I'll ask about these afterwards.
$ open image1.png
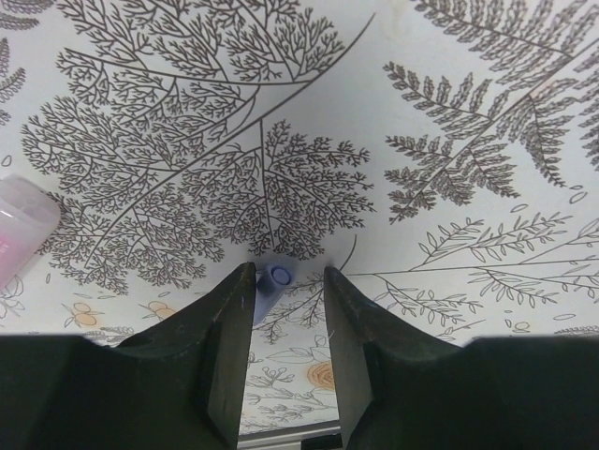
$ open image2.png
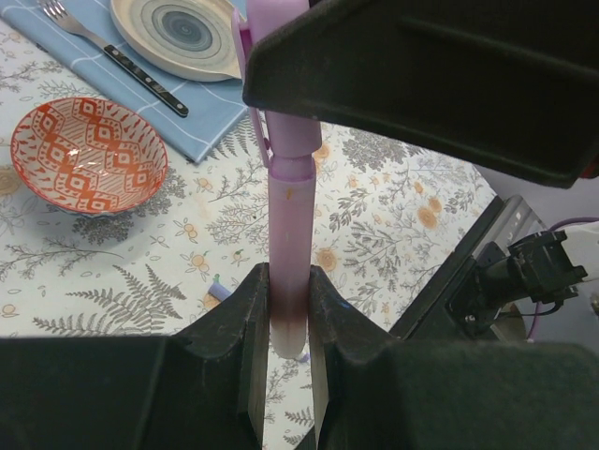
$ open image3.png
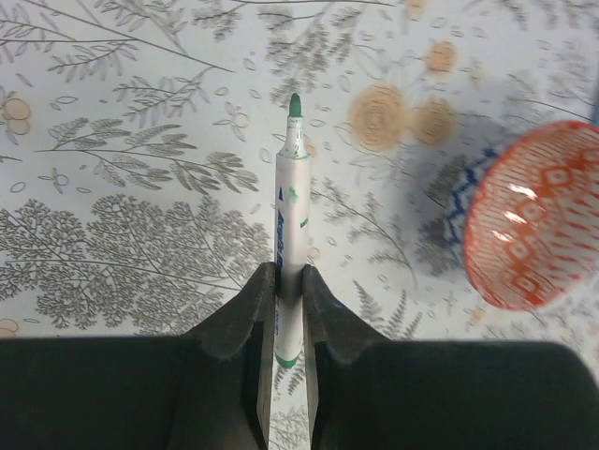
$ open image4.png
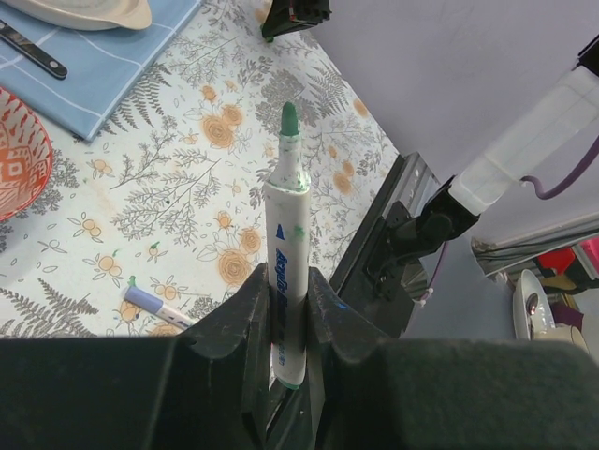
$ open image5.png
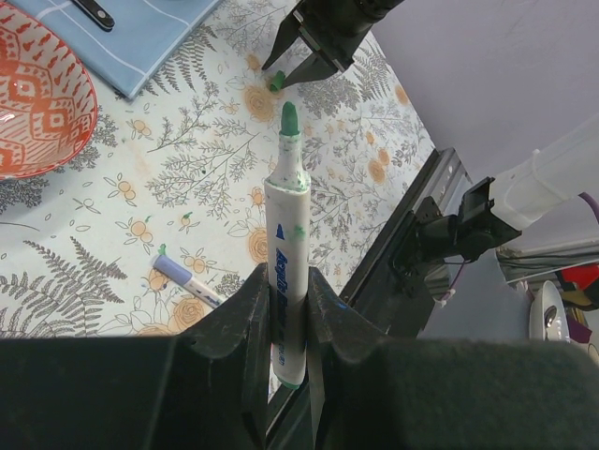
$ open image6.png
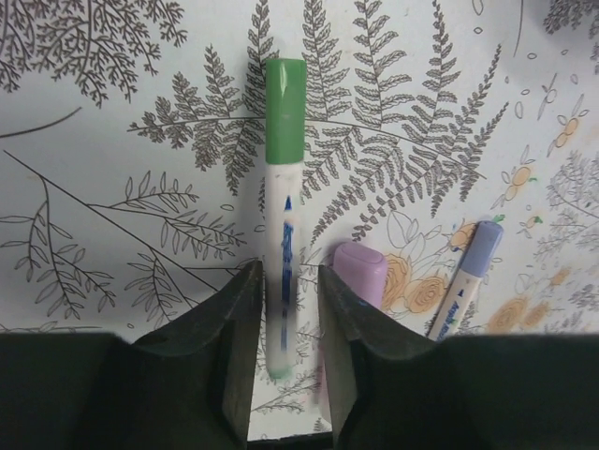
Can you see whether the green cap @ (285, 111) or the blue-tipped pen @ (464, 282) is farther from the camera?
The blue-tipped pen
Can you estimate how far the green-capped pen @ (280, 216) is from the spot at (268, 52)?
About 51 mm
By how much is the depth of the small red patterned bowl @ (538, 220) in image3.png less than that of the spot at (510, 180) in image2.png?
477 mm
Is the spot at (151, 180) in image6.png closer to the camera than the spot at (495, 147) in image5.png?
Yes
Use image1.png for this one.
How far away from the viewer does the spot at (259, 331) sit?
About 184 mm
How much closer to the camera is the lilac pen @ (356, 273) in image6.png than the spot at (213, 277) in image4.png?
218 mm
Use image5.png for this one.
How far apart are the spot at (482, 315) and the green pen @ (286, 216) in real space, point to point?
About 700 mm
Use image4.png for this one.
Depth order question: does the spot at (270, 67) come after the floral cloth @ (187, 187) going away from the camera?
Yes
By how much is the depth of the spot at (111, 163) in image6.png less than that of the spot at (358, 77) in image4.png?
640 mm
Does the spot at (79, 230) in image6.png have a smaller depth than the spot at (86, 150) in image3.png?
Yes
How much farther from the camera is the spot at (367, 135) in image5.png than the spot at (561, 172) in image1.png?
457 mm
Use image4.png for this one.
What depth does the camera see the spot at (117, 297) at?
About 306 mm
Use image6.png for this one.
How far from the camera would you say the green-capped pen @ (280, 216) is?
About 120 mm
